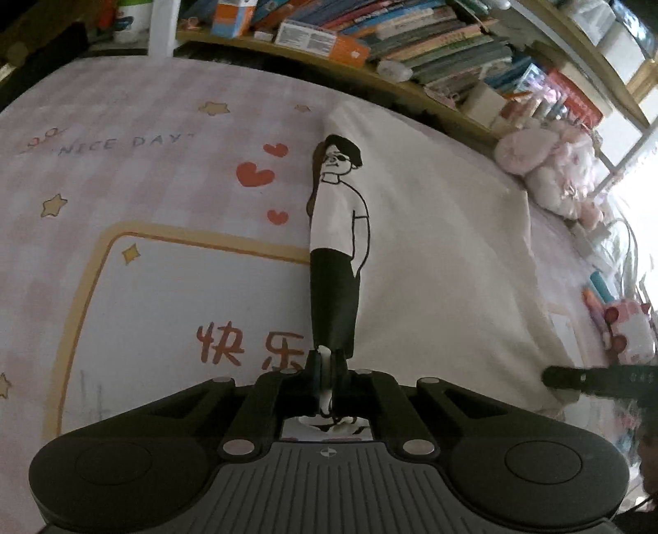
Which object has the greater depth, the bookshelf at (412, 45) or the bed at (123, 173)? Answer in a sentence. The bookshelf lies farther out.
Which one is closer to the lens, the surface at (245, 365) or the plush toy at (547, 164), in this image? Answer in a sentence. The nearer one is the surface at (245, 365).
Depth reading at the surface at (501, 116), in m? Tell me briefly. Estimated at 0.459 m.
Estimate, in the real 3D scene, the distance from the bed at (123, 173) to the bookshelf at (412, 45). Use m. Tell me briefly. Roughly 0.492 m in a straight line.
Which is nearer to us in this shot, the surface at (256, 215) or the surface at (410, 73)? Answer in a sentence. The closer one is the surface at (256, 215).
If you measured from the camera, would the surface at (475, 108) or the surface at (402, 298) be closer? Answer in a sentence. The surface at (402, 298) sits closer.
Is the surface at (339, 239) less than 0.28 m from the camera? Answer yes or no. yes
